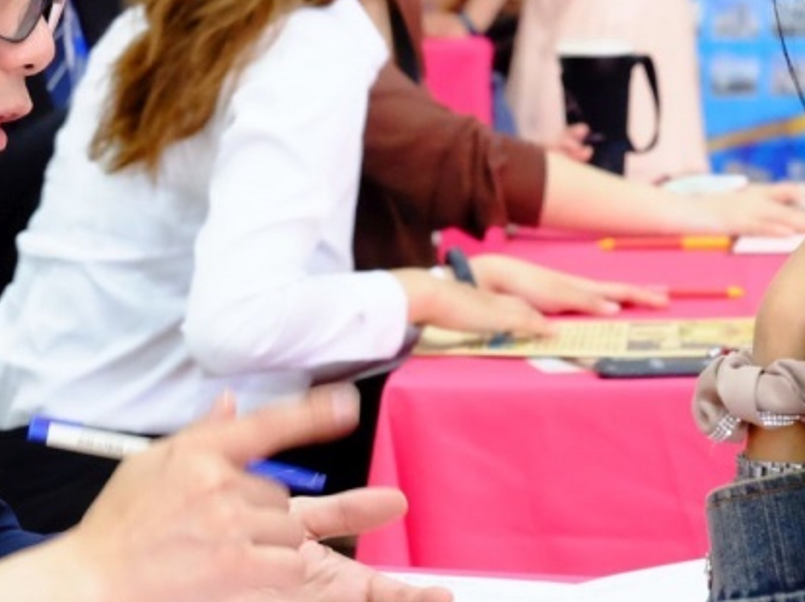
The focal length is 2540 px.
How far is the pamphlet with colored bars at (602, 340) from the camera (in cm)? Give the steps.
Opposite edges: (413, 348), (751, 335)
Physical span parallel to the image plane: about 35.4 cm
Apparent span = sqrt((751 - 413)^2 + (348 - 335)^2) = 338 px
Depth = focal length * physical span / apparent span = 2540 * 35.4 / 338 = 266.0 cm
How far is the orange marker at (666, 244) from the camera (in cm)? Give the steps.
Opposite edges: (596, 243), (734, 243)
Physical span parallel to the image plane: about 17.6 cm
Apparent span = 734 - 596 = 138 px
Depth = focal length * physical span / apparent span = 2540 * 17.6 / 138 = 323.9 cm
